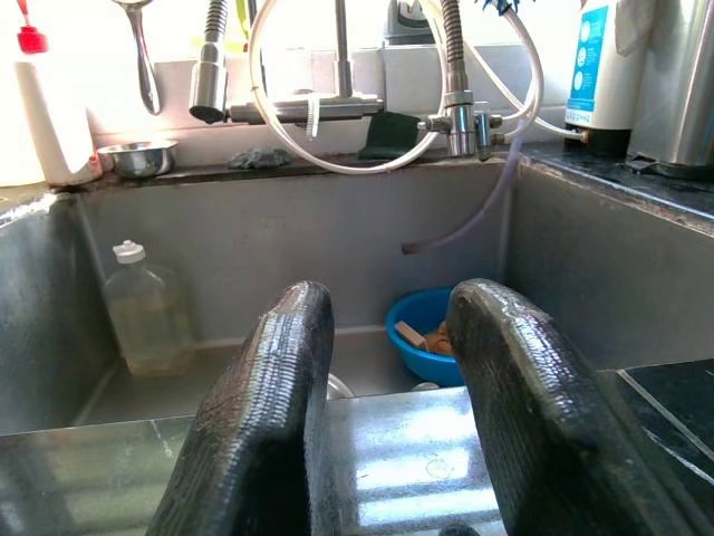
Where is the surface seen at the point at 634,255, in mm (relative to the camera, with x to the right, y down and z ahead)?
(220, -8, 349)

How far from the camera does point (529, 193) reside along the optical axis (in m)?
0.508

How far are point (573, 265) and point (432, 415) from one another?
0.354 m

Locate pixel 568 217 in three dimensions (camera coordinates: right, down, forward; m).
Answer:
(0.208, -0.047, 0.435)

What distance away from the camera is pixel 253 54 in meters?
0.494

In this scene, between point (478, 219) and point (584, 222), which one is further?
point (478, 219)

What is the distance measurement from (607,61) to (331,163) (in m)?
0.315

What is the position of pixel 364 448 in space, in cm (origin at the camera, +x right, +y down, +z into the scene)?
(0.2, 5.1, 12.4)

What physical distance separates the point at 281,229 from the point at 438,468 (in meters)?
0.466

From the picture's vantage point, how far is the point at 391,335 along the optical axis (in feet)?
1.697

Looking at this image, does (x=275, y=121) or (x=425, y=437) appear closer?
(x=425, y=437)

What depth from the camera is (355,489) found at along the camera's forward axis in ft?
0.365

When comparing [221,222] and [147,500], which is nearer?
[147,500]

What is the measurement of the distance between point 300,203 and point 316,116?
110mm

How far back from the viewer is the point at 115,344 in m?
0.555

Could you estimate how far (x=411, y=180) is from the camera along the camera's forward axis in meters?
0.550

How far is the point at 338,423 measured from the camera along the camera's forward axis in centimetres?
13.2

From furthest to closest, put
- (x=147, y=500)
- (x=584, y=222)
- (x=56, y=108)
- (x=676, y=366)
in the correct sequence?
(x=56, y=108) > (x=584, y=222) > (x=676, y=366) > (x=147, y=500)

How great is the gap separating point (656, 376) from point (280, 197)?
45.7cm

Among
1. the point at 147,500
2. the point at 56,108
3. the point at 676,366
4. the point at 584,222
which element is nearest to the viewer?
the point at 147,500

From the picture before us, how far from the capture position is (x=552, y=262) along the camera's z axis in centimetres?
46.8

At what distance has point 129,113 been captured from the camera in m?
0.555

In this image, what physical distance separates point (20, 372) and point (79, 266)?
0.478ft
